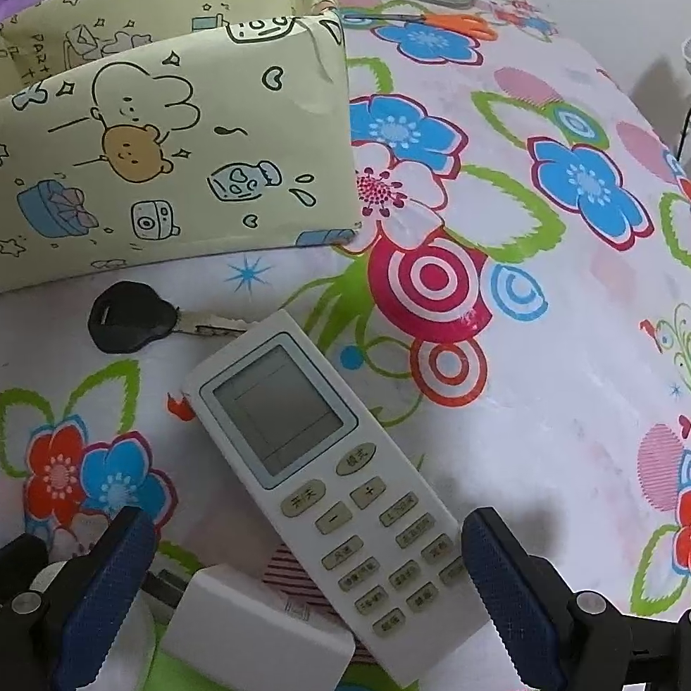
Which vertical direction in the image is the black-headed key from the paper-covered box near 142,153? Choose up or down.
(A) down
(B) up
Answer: (A) down
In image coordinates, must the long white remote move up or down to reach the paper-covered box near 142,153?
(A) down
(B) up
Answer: (B) up
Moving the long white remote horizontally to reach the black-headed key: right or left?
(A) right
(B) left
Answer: (B) left
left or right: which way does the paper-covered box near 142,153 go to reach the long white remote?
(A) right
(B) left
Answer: (A) right
